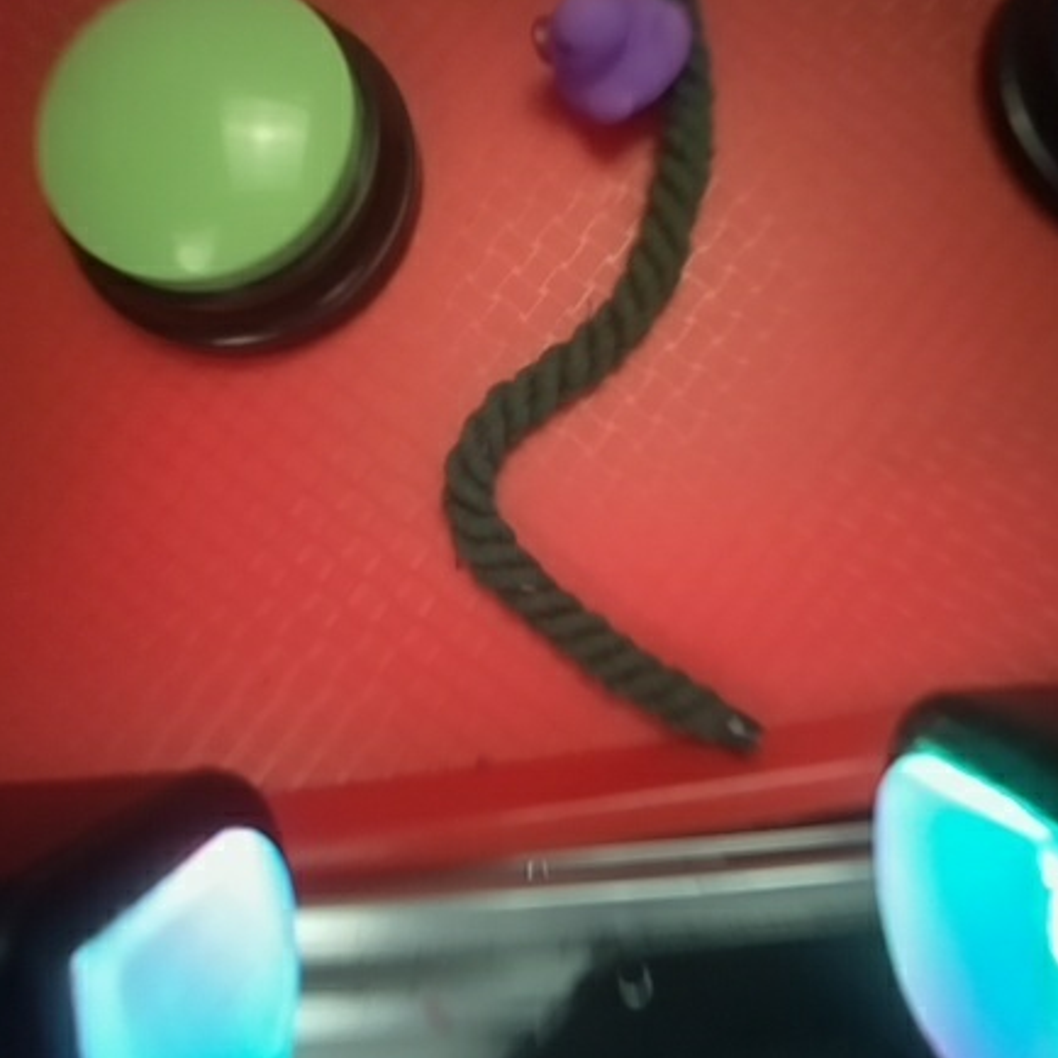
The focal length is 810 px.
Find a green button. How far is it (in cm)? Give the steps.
Location: (203, 127)
Opposite edges: (84, 248), (317, 15)
Size in the image = sqrt((317 - 84)^2 + (248 - 15)^2) = 330 px
True size: about 7.0 cm
Distance = focal length * true size / size in the image = 810 * 7.0 / 330 = 17.2 cm
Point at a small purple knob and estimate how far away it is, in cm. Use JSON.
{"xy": [615, 42], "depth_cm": 17.5}
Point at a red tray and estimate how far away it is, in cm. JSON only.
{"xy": [922, 444], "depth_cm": 20.1}
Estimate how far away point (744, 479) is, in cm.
19.8
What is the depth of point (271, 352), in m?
0.19
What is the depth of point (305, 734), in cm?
18.9
